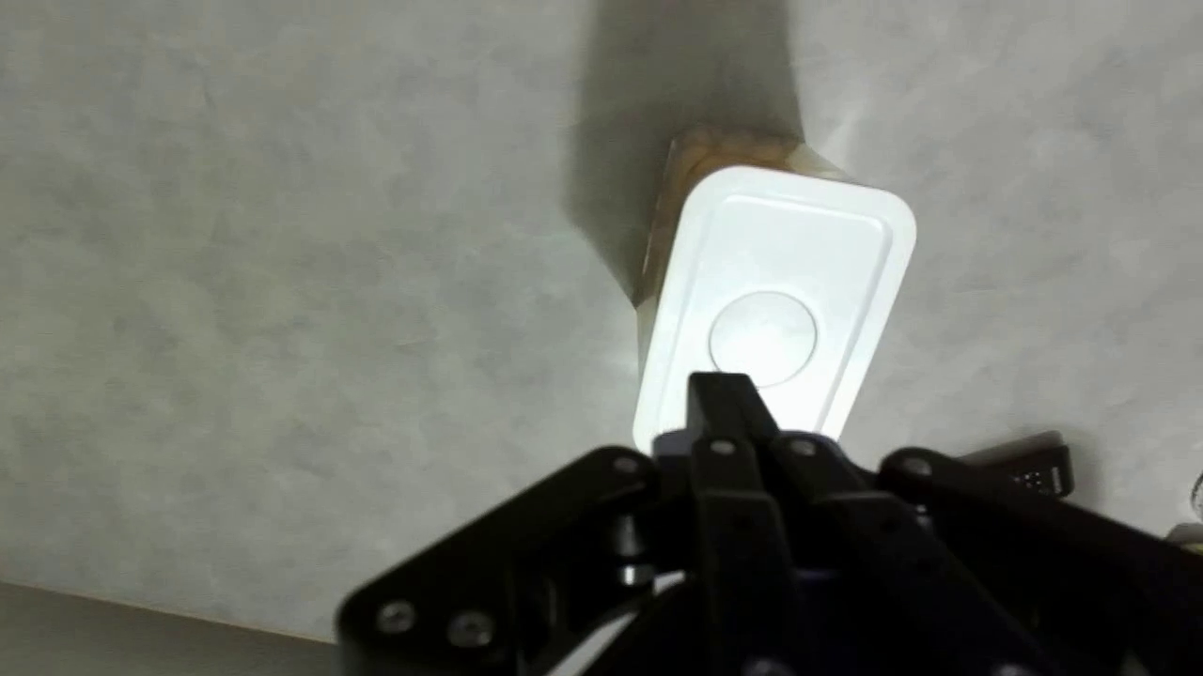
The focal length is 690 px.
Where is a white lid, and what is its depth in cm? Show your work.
Location: (795, 242)
Opposite edges: (659, 296), (876, 345)
Span in pixels = √((876 − 659)² + (345 − 296)²) = 222 px
Physical span ≈ 10.7 cm
Depth = focal length × physical span / span in pixels = 690 × 10.7 / 222 = 33.3 cm
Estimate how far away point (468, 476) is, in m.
0.58
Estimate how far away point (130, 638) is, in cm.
66.2
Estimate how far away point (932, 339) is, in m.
0.51
